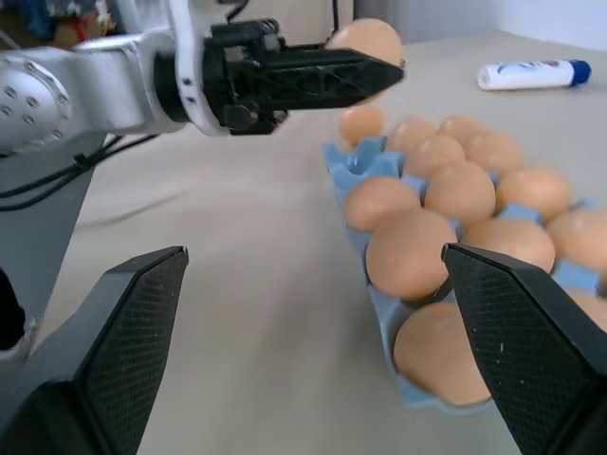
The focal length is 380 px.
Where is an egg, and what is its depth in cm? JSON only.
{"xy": [365, 39], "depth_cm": 21.5}
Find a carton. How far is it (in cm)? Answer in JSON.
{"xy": [378, 308], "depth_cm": 17.3}
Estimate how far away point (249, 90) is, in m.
0.200
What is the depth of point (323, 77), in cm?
18.6
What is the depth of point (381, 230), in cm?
19.0
